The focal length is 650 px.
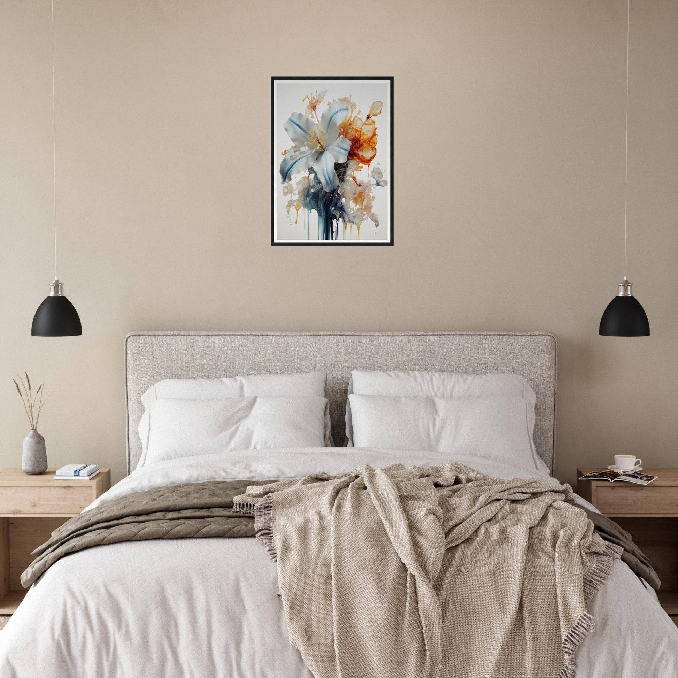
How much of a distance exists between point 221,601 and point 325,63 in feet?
9.24

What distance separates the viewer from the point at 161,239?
11.5 ft

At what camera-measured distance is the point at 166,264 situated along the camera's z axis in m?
3.51

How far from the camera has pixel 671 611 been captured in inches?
125

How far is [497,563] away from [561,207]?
7.60 feet

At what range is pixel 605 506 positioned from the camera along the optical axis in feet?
10.3

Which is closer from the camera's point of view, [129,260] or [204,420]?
[204,420]

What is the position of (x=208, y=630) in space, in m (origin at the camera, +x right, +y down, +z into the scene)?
(-0.34, 0.75, 1.67)

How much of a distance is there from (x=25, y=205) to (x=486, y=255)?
8.24 ft

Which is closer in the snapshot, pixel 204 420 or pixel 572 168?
pixel 204 420

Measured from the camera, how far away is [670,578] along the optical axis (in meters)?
3.44

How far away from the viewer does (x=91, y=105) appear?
3.48m

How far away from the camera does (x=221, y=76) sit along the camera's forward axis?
11.4ft

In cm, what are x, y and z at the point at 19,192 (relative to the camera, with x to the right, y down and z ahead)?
(-172, -79, 348)

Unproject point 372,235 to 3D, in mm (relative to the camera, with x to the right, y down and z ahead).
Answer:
(183, -563, 3523)

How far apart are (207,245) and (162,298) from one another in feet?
1.23

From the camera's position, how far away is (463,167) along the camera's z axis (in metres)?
3.51

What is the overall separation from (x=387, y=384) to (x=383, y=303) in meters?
0.54

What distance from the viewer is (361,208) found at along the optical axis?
11.5 ft

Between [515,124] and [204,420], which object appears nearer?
[204,420]

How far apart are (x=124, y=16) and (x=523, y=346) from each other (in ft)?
9.04
